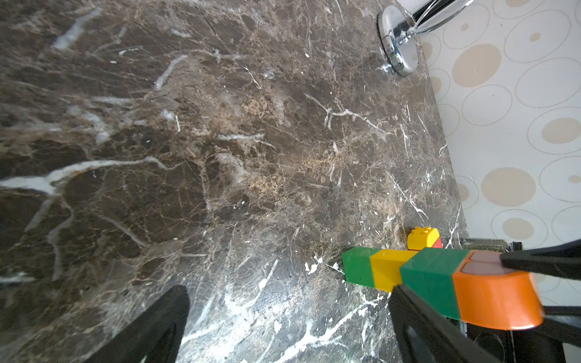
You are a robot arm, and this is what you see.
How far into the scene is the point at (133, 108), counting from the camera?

145 millimetres

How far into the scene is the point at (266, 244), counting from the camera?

191 millimetres

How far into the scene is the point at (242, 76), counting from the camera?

205 millimetres

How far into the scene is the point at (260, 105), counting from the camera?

213 millimetres

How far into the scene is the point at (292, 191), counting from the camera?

220 millimetres

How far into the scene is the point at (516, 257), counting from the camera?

146 millimetres

